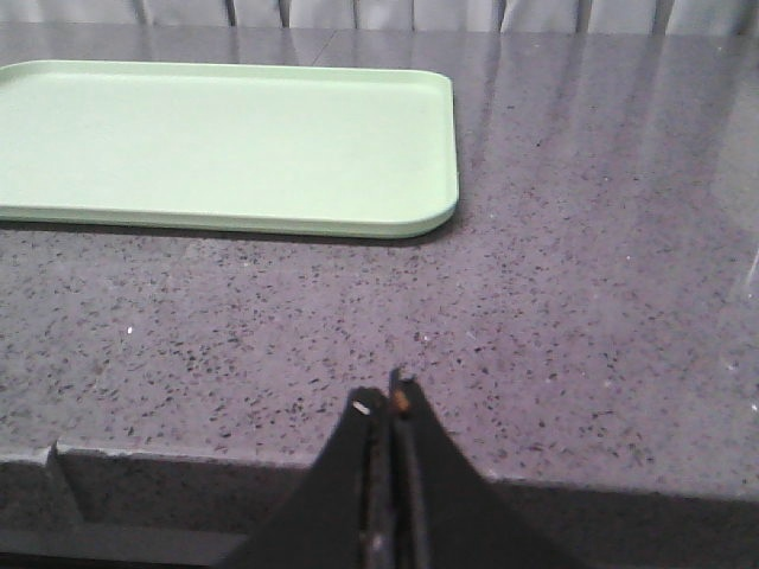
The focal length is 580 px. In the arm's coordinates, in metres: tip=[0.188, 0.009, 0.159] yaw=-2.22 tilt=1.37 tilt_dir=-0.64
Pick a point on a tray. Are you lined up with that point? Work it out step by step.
Tray: pixel (215, 144)
Where the gripper would land if lowered straight down: below the picture
Offset right in the picture ≈ -0.111 m
Offset up in the picture ≈ 0.286 m
Picture right, in the arm's axes = (cos(yaw), sin(yaw)) = (cos(-2.22), sin(-2.22)) = (-0.605, -0.797)
Picture up, in the arm's axes = (-sin(yaw), cos(yaw)) = (0.797, -0.605)
Move = offset right × picture right + offset up × picture up = -0.111 × (-0.605, -0.797) + 0.286 × (0.797, -0.605) = (0.295, -0.085) m
Goal = tip + move = (0.188, 0.009) + (0.295, -0.085) = (0.483, -0.076) m
Length of the move = √(0.295² + (-0.085)²) = 0.307 m
Lined up (within 0.02 m)? 0.307 ≥ 0.02, so no
